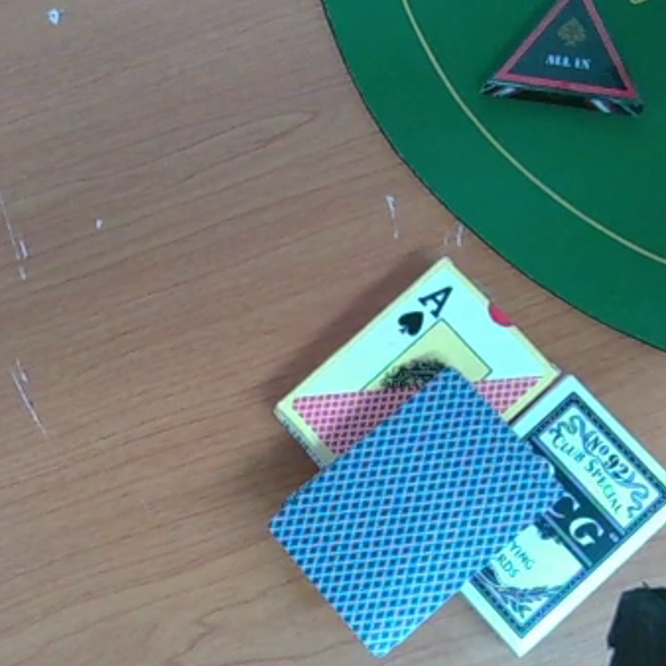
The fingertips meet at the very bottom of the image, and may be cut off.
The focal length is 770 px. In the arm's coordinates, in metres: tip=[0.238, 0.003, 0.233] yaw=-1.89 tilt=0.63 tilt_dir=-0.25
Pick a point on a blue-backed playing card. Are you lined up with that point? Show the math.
Blue-backed playing card: at (389, 531)
Where the gripper would land, going straight down: (281, 552)
Offset right in the picture ~ 0.040 m
Offset up in the picture ~ 0.008 m
Picture right, in the arm's axes = (cos(yaw), sin(yaw)) = (cos(-1.89), sin(-1.89)) = (-0.314, -0.949)
Picture up, in the arm's axes = (-sin(yaw), cos(yaw)) = (0.949, -0.314)
Move = offset right * picture right + offset up * picture up = 0.040 * (-0.314, -0.949) + 0.008 * (0.949, -0.314) = (-0.005, -0.040) m
New position = tip + move = (0.238, 0.003) + (-0.005, -0.040) = (0.233, -0.037) m
Distance to move = sqrt((-0.005)**2 + (-0.040)**2) = 0.040 m
Lined up (within 0.02 m)? 0.040 >= 0.02, so no
